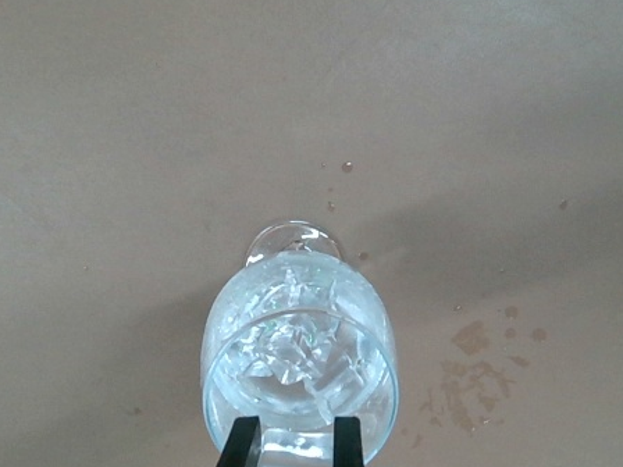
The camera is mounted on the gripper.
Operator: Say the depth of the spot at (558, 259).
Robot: 37.1 centimetres.
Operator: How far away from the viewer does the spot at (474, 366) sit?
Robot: 38.0 centimetres.
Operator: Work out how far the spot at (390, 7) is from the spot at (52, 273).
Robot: 27.9 centimetres.
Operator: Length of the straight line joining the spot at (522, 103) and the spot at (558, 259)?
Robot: 11.1 centimetres.
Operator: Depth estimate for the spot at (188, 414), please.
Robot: 37.8 centimetres.
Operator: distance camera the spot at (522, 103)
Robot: 35.5 centimetres.
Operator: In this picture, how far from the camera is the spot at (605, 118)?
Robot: 35.8 centimetres.
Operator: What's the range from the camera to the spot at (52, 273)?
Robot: 36.0 centimetres.
